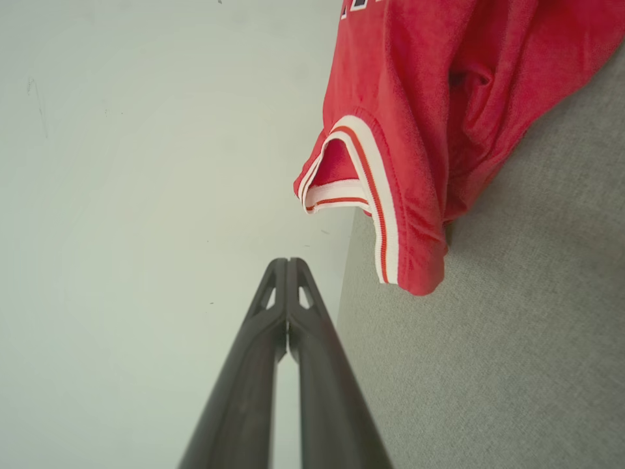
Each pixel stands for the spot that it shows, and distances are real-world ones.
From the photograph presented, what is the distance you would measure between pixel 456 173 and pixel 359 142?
0.164 feet

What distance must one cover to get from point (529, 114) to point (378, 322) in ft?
0.75

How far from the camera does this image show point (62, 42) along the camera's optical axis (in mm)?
445

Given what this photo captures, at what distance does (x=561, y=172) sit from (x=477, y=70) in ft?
0.18

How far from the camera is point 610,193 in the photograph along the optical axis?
115mm

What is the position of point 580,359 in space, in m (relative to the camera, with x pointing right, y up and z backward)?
(0.105, -0.049, -0.126)

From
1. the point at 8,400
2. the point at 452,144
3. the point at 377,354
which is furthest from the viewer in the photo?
the point at 8,400

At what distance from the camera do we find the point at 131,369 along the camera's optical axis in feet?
2.21

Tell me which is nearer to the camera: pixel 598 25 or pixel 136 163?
pixel 598 25

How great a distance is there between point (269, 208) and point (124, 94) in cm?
30.5

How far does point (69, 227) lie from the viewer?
568mm

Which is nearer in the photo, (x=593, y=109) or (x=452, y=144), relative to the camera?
(x=593, y=109)

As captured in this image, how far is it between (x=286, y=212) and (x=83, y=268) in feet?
1.37

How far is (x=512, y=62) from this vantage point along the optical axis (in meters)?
0.12

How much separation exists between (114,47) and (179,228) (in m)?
0.31

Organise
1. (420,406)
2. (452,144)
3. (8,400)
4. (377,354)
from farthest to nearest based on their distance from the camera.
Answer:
(8,400) > (377,354) > (420,406) > (452,144)

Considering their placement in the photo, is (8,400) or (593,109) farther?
(8,400)

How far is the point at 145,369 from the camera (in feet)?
2.22

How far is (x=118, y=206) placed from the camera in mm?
562

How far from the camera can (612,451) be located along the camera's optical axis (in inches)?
4.49

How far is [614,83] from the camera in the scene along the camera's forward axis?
11.1 centimetres

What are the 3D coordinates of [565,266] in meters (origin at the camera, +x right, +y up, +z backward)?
(0.102, -0.013, -0.131)

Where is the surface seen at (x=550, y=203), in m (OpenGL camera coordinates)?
(0.100, 0.013, -0.137)
